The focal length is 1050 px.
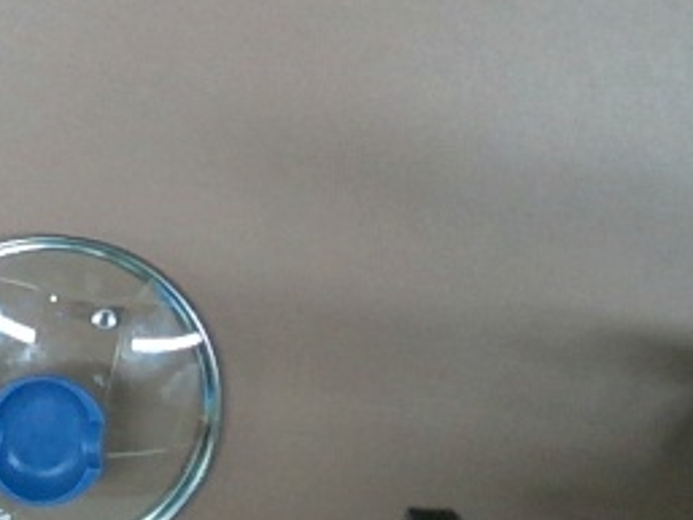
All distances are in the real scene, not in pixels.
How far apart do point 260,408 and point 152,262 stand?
9.4cm

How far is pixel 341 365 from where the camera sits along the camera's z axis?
0.549m

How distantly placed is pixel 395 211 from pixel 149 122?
13.1 centimetres

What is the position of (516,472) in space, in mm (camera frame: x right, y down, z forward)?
(86, 111, 582)

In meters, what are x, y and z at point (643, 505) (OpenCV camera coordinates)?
(0.153, 0.129, 0.602)

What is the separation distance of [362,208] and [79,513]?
213 millimetres

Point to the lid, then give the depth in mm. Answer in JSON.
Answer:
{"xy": [47, 400], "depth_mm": 469}

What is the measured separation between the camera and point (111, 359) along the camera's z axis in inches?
20.48

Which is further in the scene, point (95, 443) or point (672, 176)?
point (672, 176)

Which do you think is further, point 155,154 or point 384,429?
point 384,429

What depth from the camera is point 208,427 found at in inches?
21.13

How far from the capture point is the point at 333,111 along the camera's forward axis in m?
0.521

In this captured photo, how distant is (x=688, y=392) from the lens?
595 millimetres

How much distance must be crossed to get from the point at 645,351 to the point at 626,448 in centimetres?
5.3

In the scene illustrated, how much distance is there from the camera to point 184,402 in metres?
0.534

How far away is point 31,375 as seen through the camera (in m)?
0.512

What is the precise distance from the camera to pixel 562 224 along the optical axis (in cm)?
56.0
